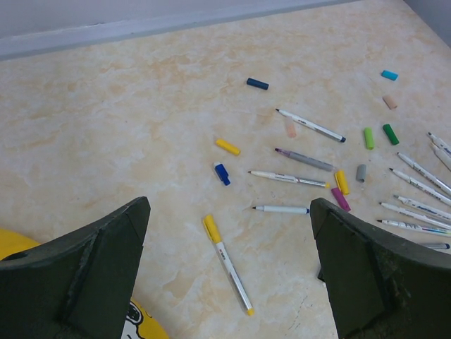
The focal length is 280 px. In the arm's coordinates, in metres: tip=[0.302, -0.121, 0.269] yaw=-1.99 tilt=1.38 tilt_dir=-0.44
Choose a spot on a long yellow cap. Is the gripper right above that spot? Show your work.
Long yellow cap: at (210, 226)
Going straight down, the gripper lands at: (212, 275)
Offset right in the picture ≈ -0.005 m
Offset up in the picture ≈ 0.063 m
Picture right, in the arm's axes = (cos(yaw), sin(yaw)) = (cos(-1.99), sin(-1.99)) = (-0.407, -0.913)
Picture up, in the arm's axes = (-sin(yaw), cos(yaw)) = (0.913, -0.407)
Move = offset right × picture right + offset up × picture up = -0.005 × (-0.407, -0.913) + 0.063 × (0.913, -0.407) = (0.060, -0.021) m
Goal = tip + move = (0.302, -0.121) + (0.060, -0.021) = (0.362, -0.142) m
Length of the move = √(0.060² + (-0.021)²) = 0.064 m
Lined up (within 0.02 m)? 0.064 ≥ 0.02, so no
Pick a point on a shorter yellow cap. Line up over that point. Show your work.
Shorter yellow cap: at (221, 143)
Going straight down, the gripper lands at: (212, 275)
Offset right in the picture ≈ 0.007 m
Offset up in the picture ≈ 0.200 m
Picture right, in the arm's axes = (cos(yaw), sin(yaw)) = (cos(-1.99), sin(-1.99)) = (-0.407, -0.913)
Picture up, in the arm's axes = (-sin(yaw), cos(yaw)) = (0.913, -0.407)
Move = offset right × picture right + offset up × picture up = 0.007 × (-0.407, -0.913) + 0.200 × (0.913, -0.407) = (0.180, -0.088) m
Goal = tip + move = (0.302, -0.121) + (0.180, -0.088) = (0.482, -0.209) m
Length of the move = √(0.180² + (-0.088)²) = 0.200 m
Lined up to begin with (within 0.02 m)? 0.200 ≥ 0.02, so no
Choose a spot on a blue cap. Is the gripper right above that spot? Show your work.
Blue cap: at (220, 169)
Going straight down, the gripper lands at: (212, 275)
Offset right in the picture ≈ 0.006 m
Offset up in the picture ≈ 0.151 m
Picture right, in the arm's axes = (cos(yaw), sin(yaw)) = (cos(-1.99), sin(-1.99)) = (-0.407, -0.913)
Picture up, in the arm's axes = (-sin(yaw), cos(yaw)) = (0.913, -0.407)
Move = offset right × picture right + offset up × picture up = 0.006 × (-0.407, -0.913) + 0.151 × (0.913, -0.407) = (0.135, -0.067) m
Goal = tip + move = (0.302, -0.121) + (0.135, -0.067) = (0.437, -0.188) m
Length of the move = √(0.135² + (-0.067)²) = 0.151 m
Lined up (within 0.02 m)? 0.151 ≥ 0.02, so no
